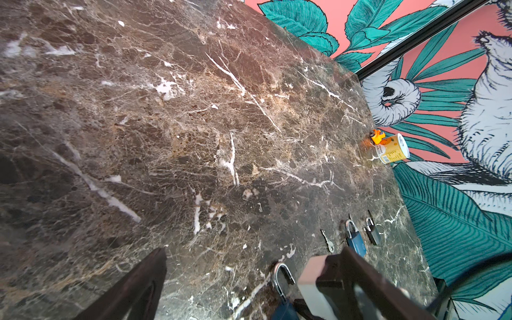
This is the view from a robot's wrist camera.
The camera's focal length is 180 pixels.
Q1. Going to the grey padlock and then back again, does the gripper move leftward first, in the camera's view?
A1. No.

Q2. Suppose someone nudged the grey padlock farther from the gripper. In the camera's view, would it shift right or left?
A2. Right.

